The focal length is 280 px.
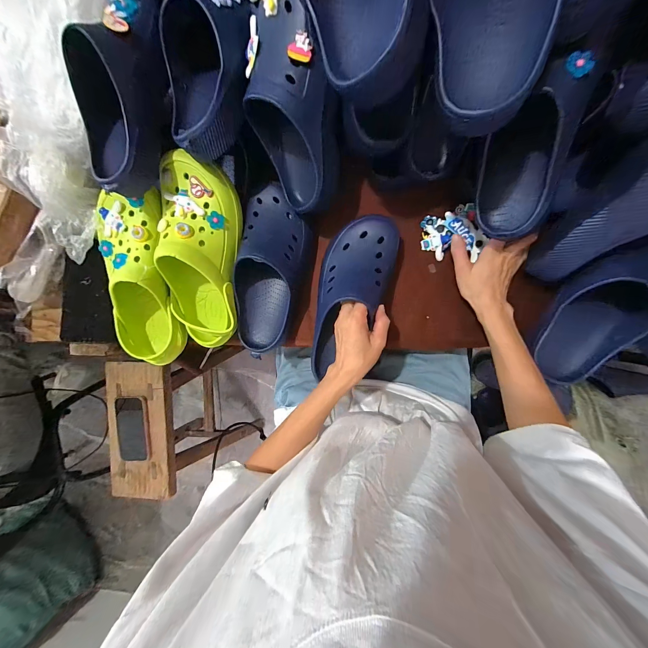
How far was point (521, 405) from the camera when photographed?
0.38m

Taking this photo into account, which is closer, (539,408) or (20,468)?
(539,408)

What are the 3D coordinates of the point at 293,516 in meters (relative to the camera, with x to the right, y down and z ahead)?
(-0.026, 0.161, 0.232)

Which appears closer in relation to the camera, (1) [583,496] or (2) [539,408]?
(1) [583,496]

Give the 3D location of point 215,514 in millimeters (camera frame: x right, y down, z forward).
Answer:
(-114, 200, 292)

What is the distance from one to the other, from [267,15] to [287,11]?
2.3 cm

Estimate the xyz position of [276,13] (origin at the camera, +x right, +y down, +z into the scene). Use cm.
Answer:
(-5.3, -34.1, 30.5)

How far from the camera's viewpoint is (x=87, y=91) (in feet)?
1.12

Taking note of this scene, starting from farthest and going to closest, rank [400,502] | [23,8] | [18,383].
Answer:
1. [18,383]
2. [23,8]
3. [400,502]

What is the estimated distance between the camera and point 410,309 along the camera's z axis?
481 millimetres

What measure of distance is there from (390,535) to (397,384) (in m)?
0.34

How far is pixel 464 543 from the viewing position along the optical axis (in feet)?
0.68

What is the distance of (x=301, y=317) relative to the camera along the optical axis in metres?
0.49

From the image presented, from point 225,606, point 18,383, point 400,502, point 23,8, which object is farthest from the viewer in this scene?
point 18,383

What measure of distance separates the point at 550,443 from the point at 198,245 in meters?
0.53

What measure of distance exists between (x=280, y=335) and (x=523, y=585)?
375 millimetres

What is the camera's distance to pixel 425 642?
0.15 metres

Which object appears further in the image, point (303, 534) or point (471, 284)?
point (471, 284)

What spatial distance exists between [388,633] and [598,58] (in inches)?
20.86

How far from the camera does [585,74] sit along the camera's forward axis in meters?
0.29

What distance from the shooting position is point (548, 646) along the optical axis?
15.8cm

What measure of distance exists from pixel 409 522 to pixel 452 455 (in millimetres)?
110

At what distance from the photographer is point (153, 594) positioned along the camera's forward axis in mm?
223
